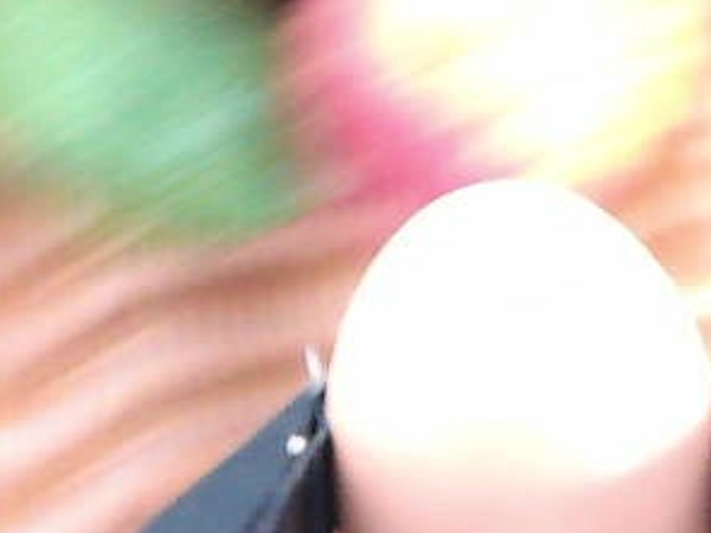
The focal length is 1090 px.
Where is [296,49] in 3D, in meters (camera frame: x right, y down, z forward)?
(-0.012, -0.045, 0.228)

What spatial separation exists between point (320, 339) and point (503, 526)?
0.167 m

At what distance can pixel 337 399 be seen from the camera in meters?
0.116

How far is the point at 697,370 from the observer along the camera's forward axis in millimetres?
111

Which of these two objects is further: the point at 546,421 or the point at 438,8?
the point at 438,8

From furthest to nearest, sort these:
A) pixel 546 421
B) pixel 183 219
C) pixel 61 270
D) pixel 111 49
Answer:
1. pixel 61 270
2. pixel 183 219
3. pixel 111 49
4. pixel 546 421

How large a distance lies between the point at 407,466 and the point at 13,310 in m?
0.159

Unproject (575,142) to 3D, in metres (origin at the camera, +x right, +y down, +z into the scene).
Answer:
(0.041, -0.023, 0.203)

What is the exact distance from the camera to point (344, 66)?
21.5cm

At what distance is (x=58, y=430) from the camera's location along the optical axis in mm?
253

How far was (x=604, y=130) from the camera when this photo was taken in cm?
20.4

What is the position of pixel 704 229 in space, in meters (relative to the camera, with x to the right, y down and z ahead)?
(0.080, -0.008, 0.244)

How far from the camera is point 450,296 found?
0.107m

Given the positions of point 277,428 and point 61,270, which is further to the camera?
point 61,270

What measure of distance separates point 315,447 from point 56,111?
0.134 meters

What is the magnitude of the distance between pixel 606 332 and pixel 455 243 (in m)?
0.018

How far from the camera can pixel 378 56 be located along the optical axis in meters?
0.208

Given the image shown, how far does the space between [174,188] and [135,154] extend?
1.1 centimetres

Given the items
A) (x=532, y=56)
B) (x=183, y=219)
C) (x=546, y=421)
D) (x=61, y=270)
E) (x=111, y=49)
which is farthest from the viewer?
(x=61, y=270)

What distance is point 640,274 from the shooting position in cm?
11.1

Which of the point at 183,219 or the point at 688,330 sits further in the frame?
the point at 183,219

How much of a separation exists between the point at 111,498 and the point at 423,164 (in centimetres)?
10.8

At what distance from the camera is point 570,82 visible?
7.76 inches
